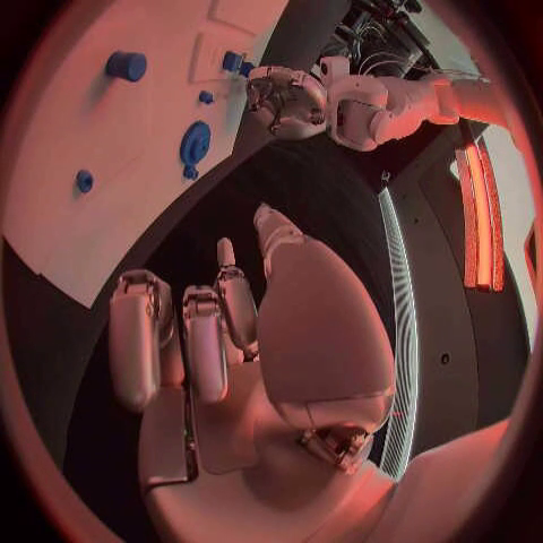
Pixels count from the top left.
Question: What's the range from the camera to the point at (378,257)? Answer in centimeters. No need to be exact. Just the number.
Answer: 127

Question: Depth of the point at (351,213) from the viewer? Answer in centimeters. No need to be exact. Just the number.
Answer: 129

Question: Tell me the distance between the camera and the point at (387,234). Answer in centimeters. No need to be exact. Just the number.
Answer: 151

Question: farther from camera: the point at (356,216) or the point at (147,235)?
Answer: point at (356,216)

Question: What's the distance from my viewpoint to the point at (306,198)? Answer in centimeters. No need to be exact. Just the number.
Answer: 107

